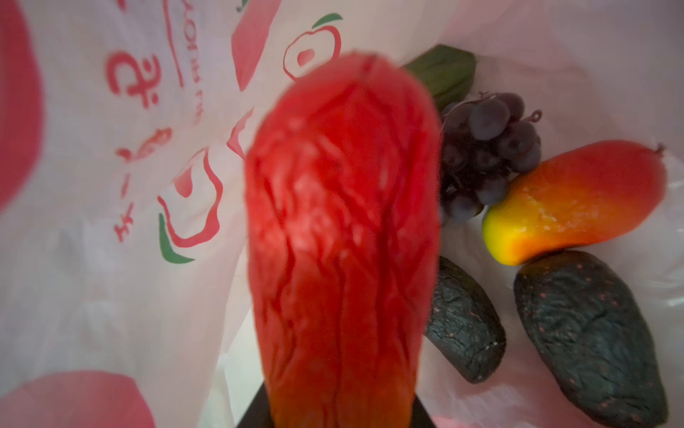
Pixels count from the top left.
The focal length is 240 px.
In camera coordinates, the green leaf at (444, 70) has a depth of 6.5 in.
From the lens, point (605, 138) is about 5.8 in away.
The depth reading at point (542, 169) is 5.3 in.
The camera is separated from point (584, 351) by 4.6 in.
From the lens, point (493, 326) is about 5.7 in away.
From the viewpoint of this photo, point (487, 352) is 5.6 in away.
